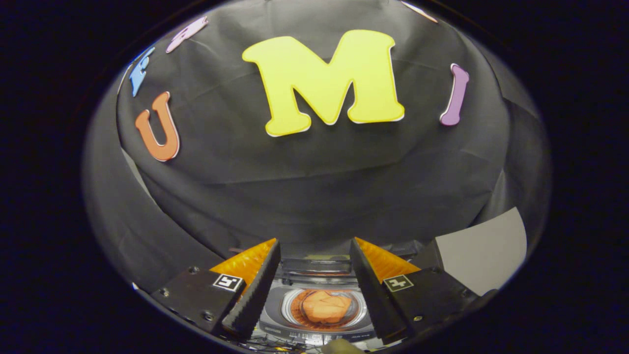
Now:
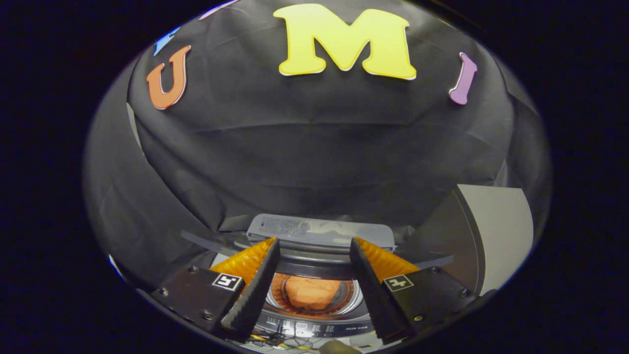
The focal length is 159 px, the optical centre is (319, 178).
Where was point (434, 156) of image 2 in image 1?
[428, 181]
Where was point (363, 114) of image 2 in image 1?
[354, 161]
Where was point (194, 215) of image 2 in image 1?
[211, 250]
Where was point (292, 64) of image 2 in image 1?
[277, 123]
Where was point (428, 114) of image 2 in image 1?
[418, 146]
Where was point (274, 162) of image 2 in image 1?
[280, 207]
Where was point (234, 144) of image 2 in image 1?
[240, 194]
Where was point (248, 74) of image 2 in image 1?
[237, 133]
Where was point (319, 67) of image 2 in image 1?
[305, 125]
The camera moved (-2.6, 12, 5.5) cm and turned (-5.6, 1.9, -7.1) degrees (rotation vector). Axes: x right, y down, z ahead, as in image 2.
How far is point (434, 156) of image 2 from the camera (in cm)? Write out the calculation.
In image 1: (428, 181)
Lens distortion: too large to triangulate
Depth by eye ~ 51.7 cm
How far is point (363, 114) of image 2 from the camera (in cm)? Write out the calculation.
In image 1: (354, 161)
Lens distortion: too large to triangulate
Depth by eye ~ 41.6 cm
